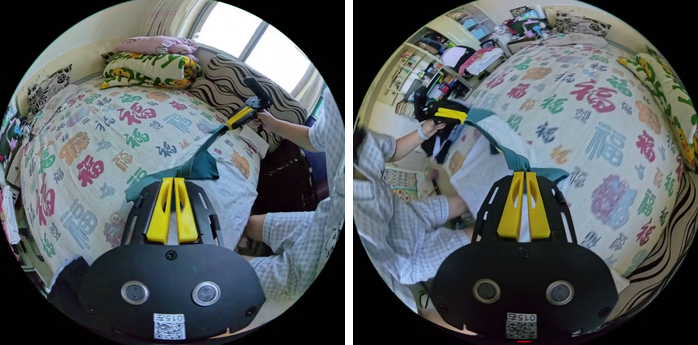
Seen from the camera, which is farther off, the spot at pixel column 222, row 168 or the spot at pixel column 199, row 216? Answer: The spot at pixel column 222, row 168 is more distant.
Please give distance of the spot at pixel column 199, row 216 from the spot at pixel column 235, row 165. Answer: Best guess: 522 mm.
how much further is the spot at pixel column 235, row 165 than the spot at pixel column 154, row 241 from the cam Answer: The spot at pixel column 235, row 165 is 426 mm farther back.
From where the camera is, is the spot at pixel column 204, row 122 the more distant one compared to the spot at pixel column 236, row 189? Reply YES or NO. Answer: YES
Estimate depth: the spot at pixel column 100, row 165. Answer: It's roughly 318 mm from the lens.
